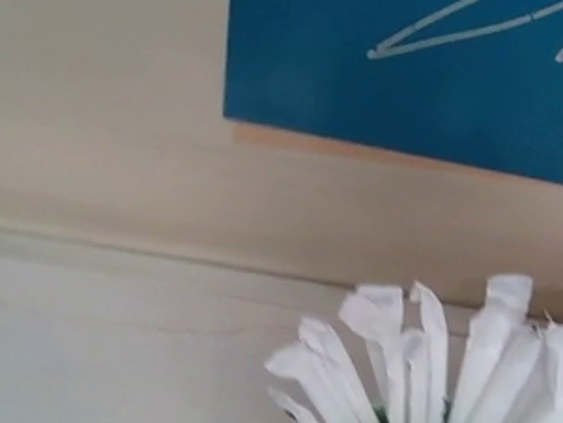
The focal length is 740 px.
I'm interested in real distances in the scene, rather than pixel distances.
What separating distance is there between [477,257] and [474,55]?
0.536ft

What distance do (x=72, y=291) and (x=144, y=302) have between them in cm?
4.3

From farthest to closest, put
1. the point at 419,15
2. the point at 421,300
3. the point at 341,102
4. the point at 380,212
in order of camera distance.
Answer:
the point at 380,212 > the point at 341,102 > the point at 419,15 > the point at 421,300

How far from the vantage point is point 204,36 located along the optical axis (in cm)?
33.5

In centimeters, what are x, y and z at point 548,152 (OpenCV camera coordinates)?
(13.4, -3.0, 35.8)

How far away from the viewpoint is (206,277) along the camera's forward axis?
1.535 ft

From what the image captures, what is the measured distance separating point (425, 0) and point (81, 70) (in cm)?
16.4

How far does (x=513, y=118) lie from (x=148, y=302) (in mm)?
241

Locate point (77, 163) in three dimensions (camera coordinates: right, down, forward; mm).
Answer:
(-109, -25, 425)

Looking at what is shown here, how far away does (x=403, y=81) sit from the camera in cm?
33.6

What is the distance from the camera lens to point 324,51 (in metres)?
0.330

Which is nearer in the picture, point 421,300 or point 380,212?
point 421,300

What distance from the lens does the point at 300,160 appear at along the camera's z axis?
0.394 meters

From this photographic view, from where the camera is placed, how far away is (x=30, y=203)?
46.3cm

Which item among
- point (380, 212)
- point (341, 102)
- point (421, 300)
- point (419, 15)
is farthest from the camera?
point (380, 212)

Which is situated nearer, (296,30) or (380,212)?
(296,30)

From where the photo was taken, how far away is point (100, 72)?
0.363 meters

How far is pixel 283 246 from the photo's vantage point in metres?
0.466

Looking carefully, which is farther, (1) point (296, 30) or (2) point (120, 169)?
(2) point (120, 169)

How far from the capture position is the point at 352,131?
37.0cm

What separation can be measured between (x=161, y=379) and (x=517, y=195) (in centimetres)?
22.6

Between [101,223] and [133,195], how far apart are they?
4.2 centimetres

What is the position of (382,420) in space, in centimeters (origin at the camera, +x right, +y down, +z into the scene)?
(3.6, 7.5, 25.7)
